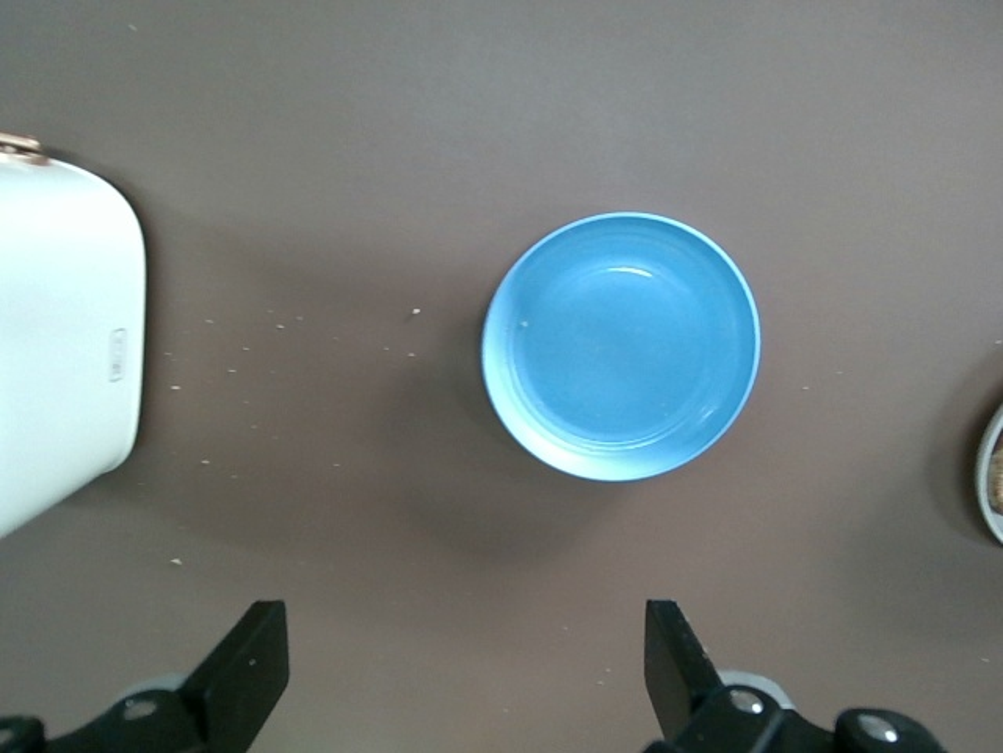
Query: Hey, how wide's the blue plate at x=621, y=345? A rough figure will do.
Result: 20 centimetres
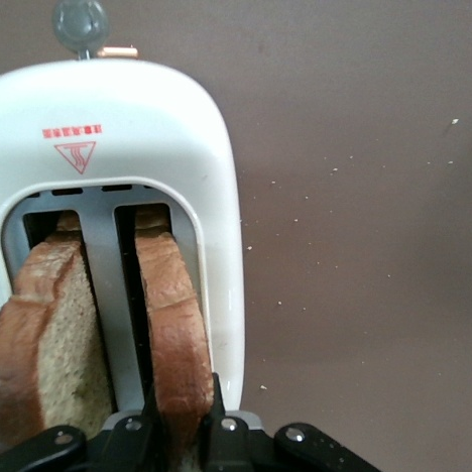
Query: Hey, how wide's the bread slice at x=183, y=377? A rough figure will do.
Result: 2 centimetres
